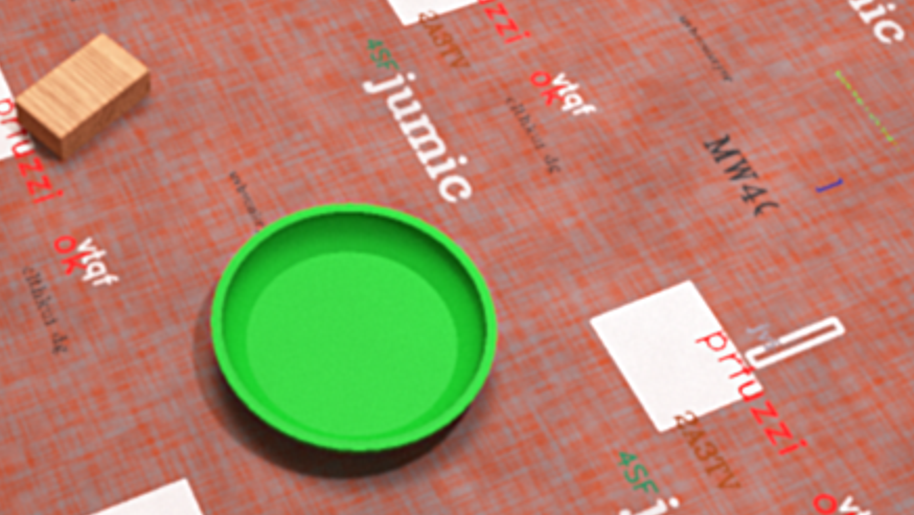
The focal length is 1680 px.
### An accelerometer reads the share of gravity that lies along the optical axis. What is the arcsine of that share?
56°

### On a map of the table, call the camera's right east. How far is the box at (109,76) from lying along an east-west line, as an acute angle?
50°

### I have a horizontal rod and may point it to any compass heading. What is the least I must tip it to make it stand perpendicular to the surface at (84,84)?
90°

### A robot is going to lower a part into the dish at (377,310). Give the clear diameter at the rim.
0.13 metres

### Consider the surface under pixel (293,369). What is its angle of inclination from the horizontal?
0°

